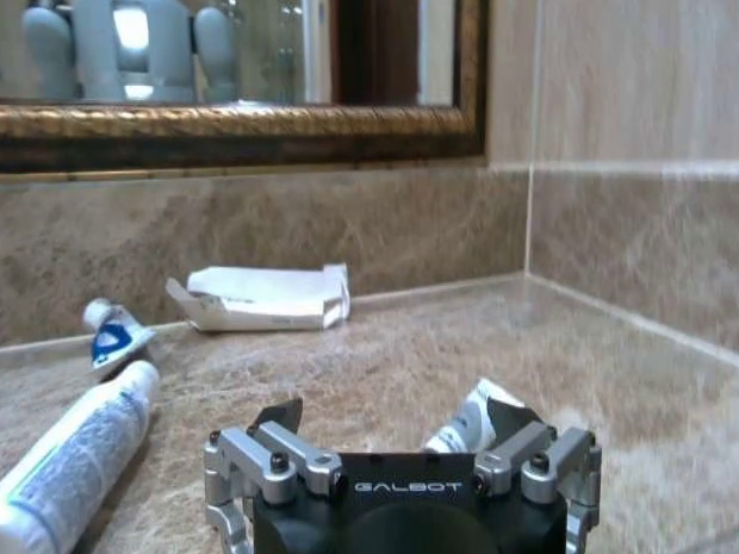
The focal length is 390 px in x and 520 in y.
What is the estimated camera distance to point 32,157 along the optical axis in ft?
1.253

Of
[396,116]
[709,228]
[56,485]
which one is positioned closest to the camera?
[56,485]

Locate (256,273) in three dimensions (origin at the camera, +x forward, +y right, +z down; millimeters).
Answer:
(443, -127, -3)

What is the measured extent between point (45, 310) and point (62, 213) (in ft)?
0.254

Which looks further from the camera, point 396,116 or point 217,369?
point 396,116

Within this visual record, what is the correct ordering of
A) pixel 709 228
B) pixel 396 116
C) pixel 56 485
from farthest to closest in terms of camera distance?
1. pixel 396 116
2. pixel 709 228
3. pixel 56 485

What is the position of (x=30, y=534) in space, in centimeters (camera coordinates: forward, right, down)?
(15.9, -13.7, 7.8)

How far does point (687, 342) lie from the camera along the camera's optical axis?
367mm

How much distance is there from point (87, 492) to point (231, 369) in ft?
0.527

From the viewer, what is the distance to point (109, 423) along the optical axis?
21.6 centimetres

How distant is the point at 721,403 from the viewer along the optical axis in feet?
0.916

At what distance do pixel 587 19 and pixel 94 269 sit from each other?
60.6cm

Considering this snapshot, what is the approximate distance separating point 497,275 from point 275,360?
0.347 metres

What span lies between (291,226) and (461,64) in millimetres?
266

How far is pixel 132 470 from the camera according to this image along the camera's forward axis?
238 mm

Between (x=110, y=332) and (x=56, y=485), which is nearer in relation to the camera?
(x=56, y=485)

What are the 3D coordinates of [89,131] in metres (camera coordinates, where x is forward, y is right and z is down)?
(0.386, -0.274, -0.107)

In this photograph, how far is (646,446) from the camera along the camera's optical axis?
0.242 meters

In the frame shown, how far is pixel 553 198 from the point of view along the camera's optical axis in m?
0.526

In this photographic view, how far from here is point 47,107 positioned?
374 millimetres

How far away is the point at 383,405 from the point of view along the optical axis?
0.958 feet

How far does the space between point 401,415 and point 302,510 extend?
0.570 feet

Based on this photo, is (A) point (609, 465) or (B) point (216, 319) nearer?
(A) point (609, 465)
